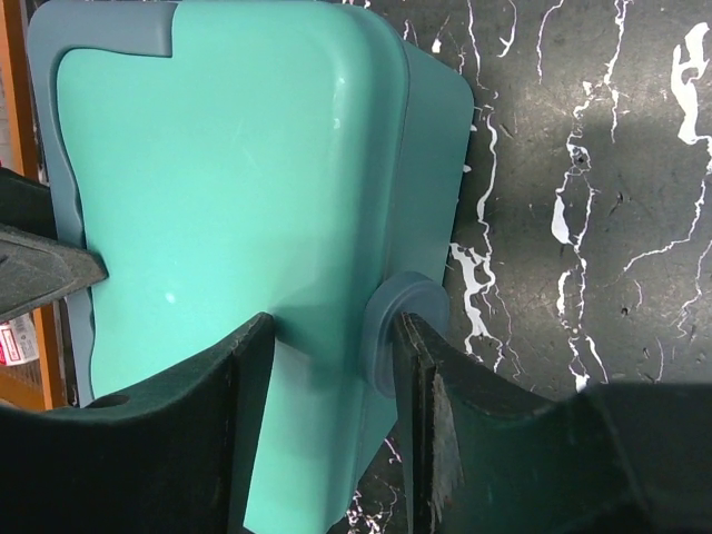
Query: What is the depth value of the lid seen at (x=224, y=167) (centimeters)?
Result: It's about 14.1cm away.
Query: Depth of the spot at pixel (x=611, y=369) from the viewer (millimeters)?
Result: 252mm, roughly.
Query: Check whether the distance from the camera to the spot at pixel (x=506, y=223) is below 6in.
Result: No.
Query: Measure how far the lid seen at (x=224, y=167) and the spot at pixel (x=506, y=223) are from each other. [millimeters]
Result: It comes to 174mm.
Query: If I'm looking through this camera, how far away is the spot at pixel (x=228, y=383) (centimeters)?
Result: That's 9.2cm.
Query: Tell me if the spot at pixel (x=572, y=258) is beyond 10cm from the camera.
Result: Yes.
